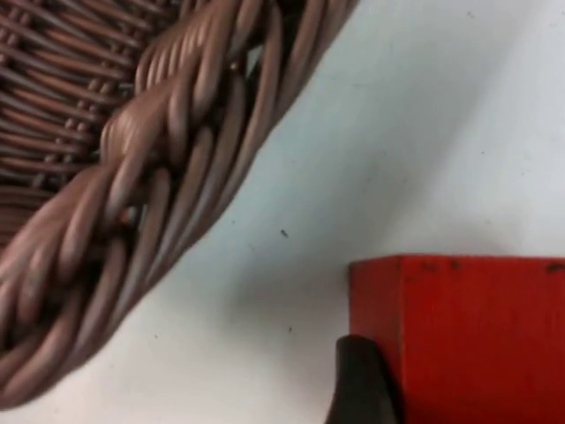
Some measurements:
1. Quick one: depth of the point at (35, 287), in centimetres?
Looks like 7.2 centimetres.
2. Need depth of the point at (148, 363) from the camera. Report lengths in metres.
0.141 metres from the camera.
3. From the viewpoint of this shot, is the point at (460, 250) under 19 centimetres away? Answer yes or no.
yes
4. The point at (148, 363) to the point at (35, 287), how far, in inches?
Straight line: 2.9 inches.
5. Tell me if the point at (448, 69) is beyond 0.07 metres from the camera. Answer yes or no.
yes
